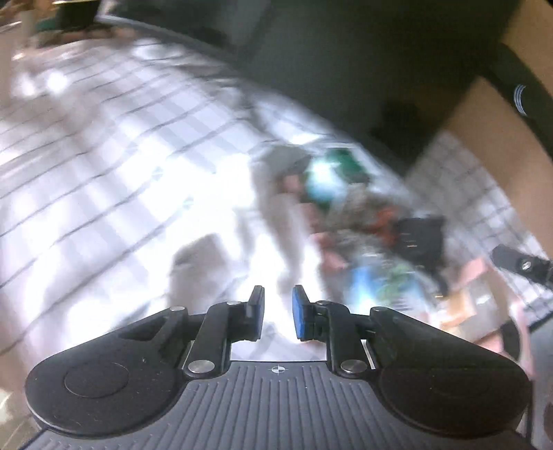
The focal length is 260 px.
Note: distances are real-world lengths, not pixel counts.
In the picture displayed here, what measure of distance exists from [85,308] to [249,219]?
155mm

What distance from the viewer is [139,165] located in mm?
231

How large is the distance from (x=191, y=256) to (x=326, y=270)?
13.5 centimetres

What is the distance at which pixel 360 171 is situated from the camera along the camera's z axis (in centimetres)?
27.6

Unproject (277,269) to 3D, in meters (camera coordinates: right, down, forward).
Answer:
(0.000, 0.035, 0.224)

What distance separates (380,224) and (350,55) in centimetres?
22.0

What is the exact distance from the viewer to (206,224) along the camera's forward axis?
0.719 feet

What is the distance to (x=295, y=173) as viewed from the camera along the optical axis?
1.059 feet

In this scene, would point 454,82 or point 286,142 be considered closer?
point 454,82

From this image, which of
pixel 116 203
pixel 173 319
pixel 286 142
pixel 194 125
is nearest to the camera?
pixel 173 319

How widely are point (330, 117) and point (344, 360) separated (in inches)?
12.34

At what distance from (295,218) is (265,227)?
40mm

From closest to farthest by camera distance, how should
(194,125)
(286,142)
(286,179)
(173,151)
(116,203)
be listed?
1. (116,203)
2. (173,151)
3. (194,125)
4. (286,179)
5. (286,142)

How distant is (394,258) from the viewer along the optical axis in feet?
1.109

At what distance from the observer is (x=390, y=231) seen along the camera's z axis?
33.6 cm

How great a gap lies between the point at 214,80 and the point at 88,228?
1.084 feet

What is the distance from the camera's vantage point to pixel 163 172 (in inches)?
9.12

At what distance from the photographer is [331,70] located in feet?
0.917

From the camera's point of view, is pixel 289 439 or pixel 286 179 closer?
pixel 289 439

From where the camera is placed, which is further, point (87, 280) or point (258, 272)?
point (258, 272)

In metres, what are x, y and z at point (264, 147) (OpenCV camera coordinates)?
(-0.014, -0.091, 0.281)

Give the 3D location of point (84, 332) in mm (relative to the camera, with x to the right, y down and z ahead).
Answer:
(-133, 72, 131)

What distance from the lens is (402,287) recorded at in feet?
0.913
